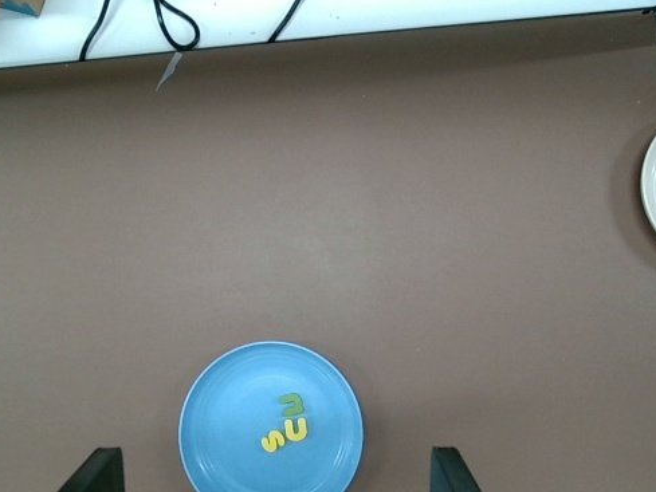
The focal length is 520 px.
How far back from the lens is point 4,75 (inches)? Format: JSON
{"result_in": 24.8}
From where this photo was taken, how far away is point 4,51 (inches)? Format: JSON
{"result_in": 24.9}
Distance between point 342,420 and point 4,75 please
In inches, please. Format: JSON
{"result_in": 22.9}
